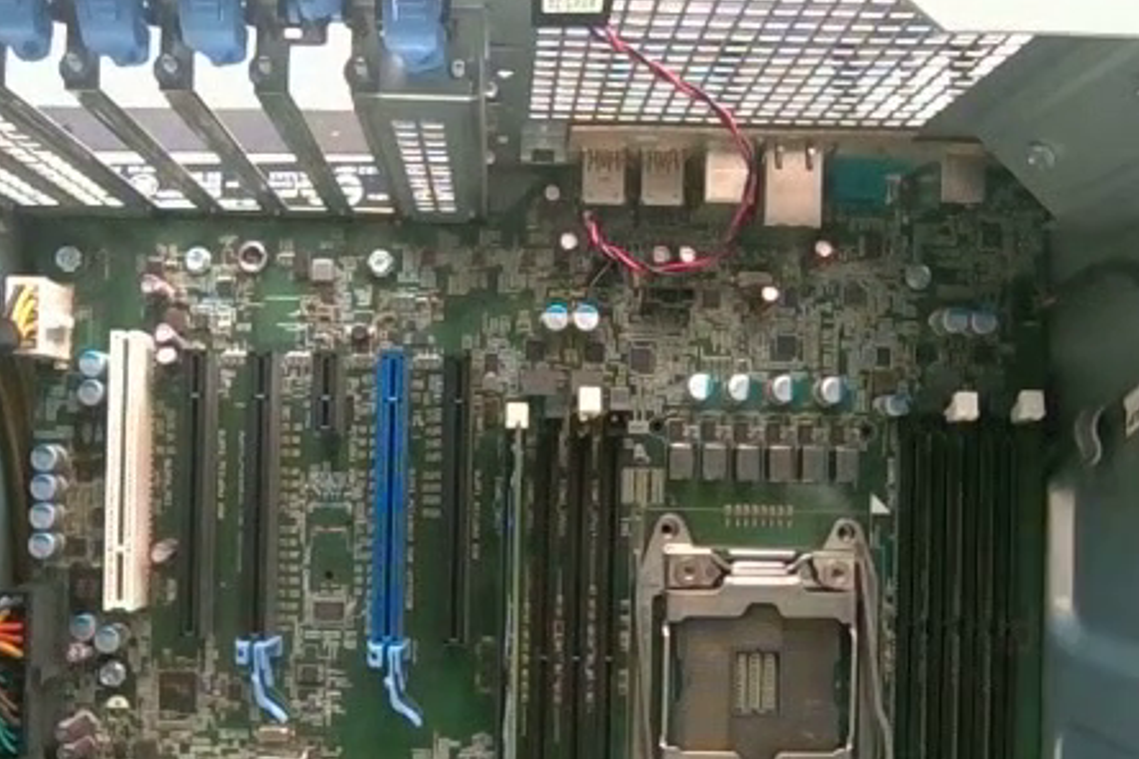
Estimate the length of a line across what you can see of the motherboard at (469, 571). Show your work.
Physical span ~ 31.6 cm
Edge pixels: (46, 566), (1036, 578)
Span in pixels = sqrt((1036 - 46)**2 + (578 - 566)**2) = 990 px
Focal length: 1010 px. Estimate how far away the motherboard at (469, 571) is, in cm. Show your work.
Depth = focal length * physical span / span in pixels = 1010 * 31.6 / 990 = 32.2 cm
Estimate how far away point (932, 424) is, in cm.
31.6
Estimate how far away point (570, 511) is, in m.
0.319
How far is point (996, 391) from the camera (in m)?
0.317
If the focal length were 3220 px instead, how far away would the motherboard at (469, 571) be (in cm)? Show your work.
Depth = focal length * physical span / span in pixels = 3220 * 31.6 / 990 = 102.8 cm
